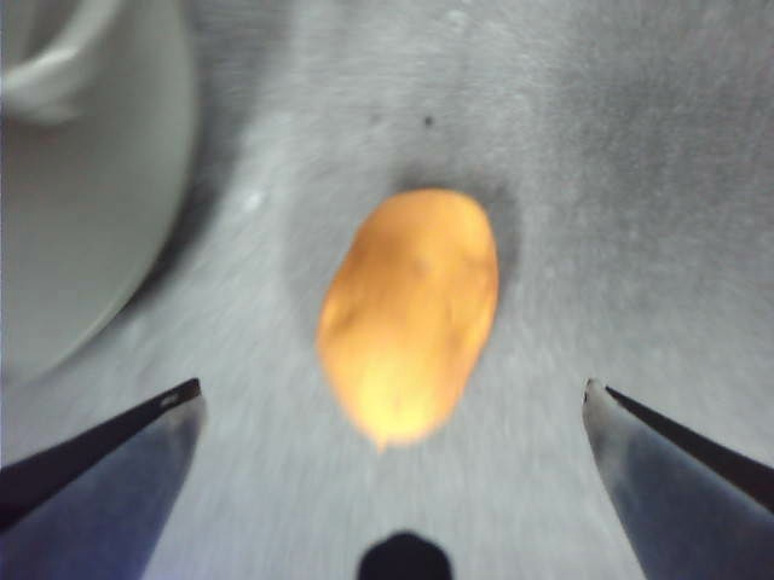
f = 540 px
Q1. What's the spacing between the jaw tips and the handle at <41, 87>? I need it in cm. Digits only.
A1. 12.1

Q2. What's the spacing between the jaw tips and the orange-brown potato at <409, 305>? I need it in cm. Digits only.
A2. 5.5

